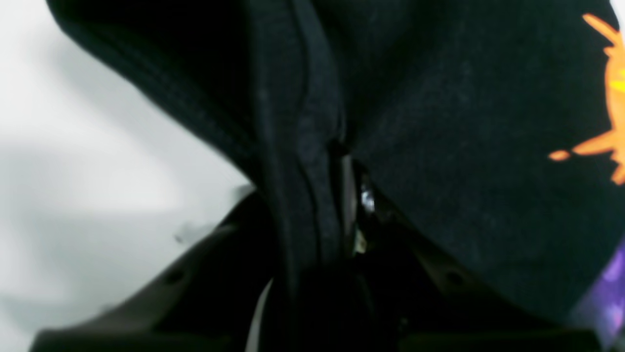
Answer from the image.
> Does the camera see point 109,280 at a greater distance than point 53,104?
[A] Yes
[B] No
[A]
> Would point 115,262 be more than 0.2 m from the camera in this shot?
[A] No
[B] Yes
[A]
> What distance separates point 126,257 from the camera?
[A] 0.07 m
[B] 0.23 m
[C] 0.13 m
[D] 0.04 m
[C]
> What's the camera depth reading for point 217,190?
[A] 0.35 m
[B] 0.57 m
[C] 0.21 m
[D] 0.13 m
[D]
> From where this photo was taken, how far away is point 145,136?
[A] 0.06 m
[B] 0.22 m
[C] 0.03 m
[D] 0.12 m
[D]
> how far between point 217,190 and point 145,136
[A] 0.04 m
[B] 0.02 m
[A]
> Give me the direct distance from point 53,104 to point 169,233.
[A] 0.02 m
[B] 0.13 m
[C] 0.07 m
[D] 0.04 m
[C]
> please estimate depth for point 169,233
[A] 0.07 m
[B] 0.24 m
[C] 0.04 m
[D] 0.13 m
[D]
